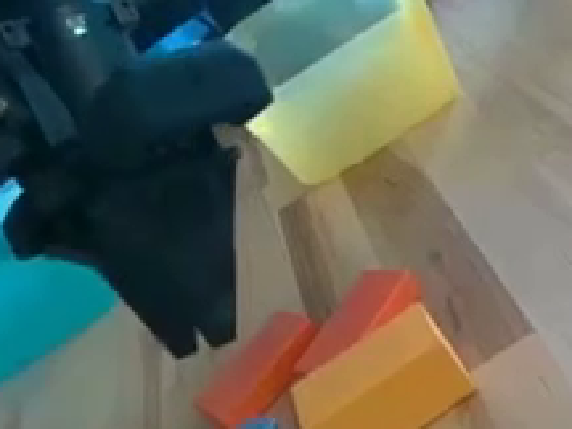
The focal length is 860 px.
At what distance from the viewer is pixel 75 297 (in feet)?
1.848

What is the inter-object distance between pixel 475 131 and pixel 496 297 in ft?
0.477

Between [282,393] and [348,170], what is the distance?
183mm

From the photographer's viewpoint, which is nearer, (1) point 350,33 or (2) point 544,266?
(2) point 544,266

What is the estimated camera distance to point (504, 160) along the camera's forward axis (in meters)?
0.427

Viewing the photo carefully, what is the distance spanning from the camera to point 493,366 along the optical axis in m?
0.316

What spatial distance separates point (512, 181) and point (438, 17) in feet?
0.863

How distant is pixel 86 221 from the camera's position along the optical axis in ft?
1.128

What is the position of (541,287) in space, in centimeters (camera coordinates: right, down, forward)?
(10.3, 2.9, 33.6)

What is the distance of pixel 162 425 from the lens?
1.399 feet

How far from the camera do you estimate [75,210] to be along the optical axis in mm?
345

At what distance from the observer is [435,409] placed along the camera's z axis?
0.311 m

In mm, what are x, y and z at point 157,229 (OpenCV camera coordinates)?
(-47, 6, 336)

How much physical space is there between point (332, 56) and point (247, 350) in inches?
7.19

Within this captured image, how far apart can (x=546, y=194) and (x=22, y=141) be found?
21.9 cm

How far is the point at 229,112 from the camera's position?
326 millimetres

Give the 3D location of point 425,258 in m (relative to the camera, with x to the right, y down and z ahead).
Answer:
(0.066, 0.021, 0.403)

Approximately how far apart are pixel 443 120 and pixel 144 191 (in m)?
0.227

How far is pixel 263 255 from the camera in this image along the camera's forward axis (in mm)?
504
